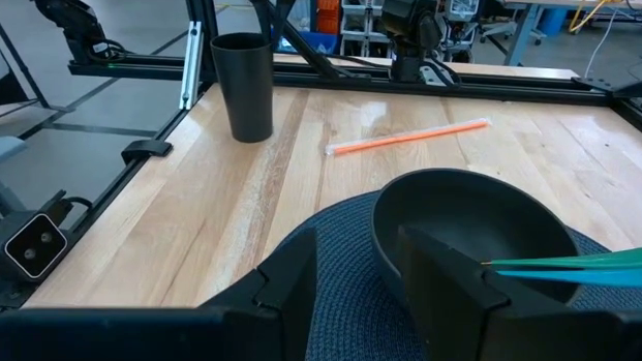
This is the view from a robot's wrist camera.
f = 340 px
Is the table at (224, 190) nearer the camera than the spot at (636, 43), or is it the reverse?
Depth-wise, of the table at (224, 190) and the spot at (636, 43), the nearer is the table at (224, 190).
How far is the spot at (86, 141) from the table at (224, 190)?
The actual distance between the spot at (86, 141) and the table at (224, 190) is close to 201.4 cm.
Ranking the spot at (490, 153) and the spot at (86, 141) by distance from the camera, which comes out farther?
Of the spot at (490, 153) and the spot at (86, 141), the one with the larger depth is the spot at (86, 141).
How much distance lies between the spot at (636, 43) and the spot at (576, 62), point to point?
Going straight from the spot at (636, 43) to the spot at (576, 62) covers 126.6 cm.
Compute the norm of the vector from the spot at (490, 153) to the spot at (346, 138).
The 3D distance between the spot at (490, 153) and the spot at (346, 138) comes to 20.2 cm.
